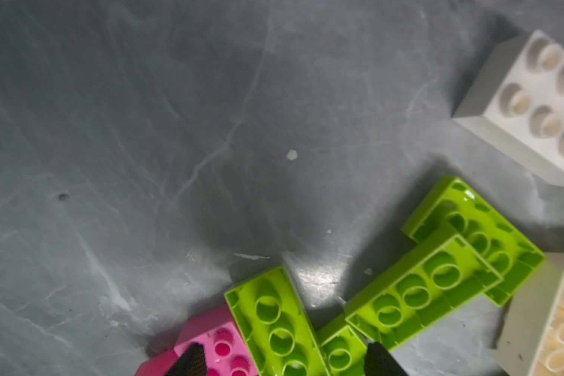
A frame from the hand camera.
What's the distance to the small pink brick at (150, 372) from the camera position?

Depth: 126mm.

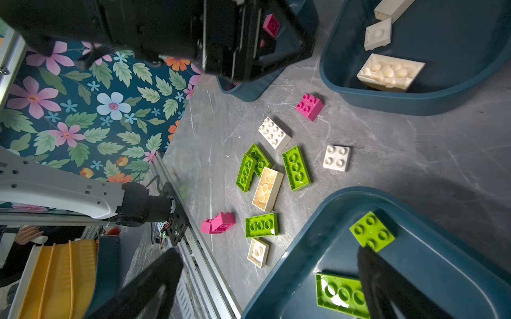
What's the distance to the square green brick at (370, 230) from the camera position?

Depth: 191mm.

